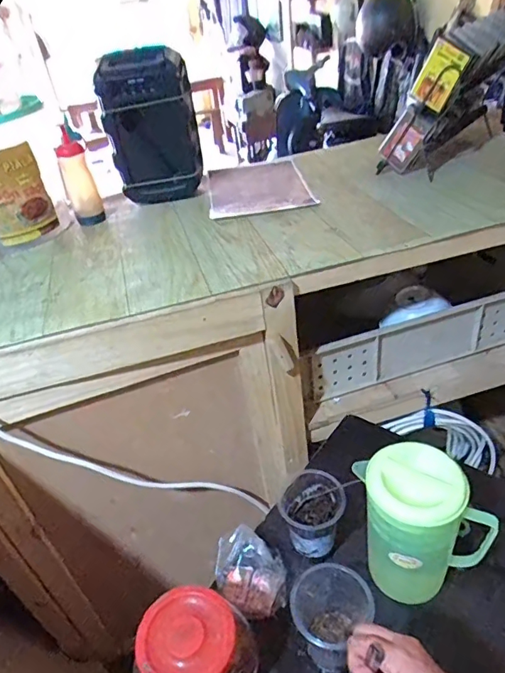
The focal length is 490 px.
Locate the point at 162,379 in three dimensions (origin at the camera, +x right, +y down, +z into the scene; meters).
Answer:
(-0.152, 0.073, 0.823)

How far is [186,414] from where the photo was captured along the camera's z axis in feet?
2.883

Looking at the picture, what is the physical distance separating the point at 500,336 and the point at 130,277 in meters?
0.768

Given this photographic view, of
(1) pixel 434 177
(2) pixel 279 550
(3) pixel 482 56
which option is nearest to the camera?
(2) pixel 279 550

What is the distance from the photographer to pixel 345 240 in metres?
0.834

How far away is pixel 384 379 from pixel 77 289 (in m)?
0.608

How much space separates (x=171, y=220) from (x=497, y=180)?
2.180 ft

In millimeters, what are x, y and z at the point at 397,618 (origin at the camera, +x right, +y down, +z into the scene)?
(193, 374, 645)

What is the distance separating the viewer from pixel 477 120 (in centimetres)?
107.1

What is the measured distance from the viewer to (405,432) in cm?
100.8

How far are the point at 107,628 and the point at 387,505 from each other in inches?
33.82

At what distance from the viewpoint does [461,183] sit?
38.61 inches

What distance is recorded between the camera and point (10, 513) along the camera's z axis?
84.9 centimetres

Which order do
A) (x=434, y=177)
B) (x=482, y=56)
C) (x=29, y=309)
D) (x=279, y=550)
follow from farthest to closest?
(x=434, y=177), (x=482, y=56), (x=29, y=309), (x=279, y=550)

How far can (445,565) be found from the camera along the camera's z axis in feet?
2.051

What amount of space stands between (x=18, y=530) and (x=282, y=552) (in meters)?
0.495

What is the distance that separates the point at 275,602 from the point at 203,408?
13.83 inches

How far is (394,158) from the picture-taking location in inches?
40.48

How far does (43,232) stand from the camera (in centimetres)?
96.3

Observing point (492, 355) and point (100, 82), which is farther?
point (492, 355)

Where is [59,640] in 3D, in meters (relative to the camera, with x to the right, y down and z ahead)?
(-0.415, 0.654, 1.047)

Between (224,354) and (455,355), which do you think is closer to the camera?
(224,354)

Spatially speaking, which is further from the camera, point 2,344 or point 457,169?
point 457,169
